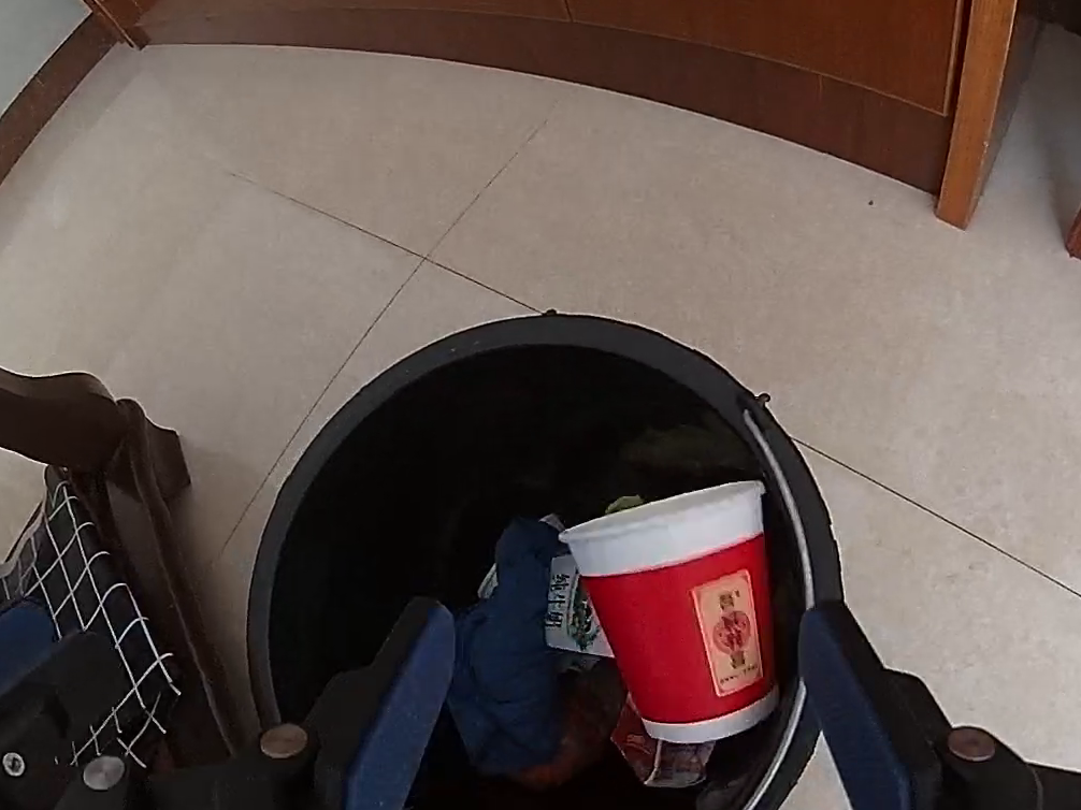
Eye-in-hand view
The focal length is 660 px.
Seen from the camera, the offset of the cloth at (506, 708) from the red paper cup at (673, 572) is 0.079 m to the left, 0.102 m down and 0.119 m forward.
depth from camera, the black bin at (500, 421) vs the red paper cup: farther
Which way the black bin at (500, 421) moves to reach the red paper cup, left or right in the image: right.
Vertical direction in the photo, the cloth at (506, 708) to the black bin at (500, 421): up.
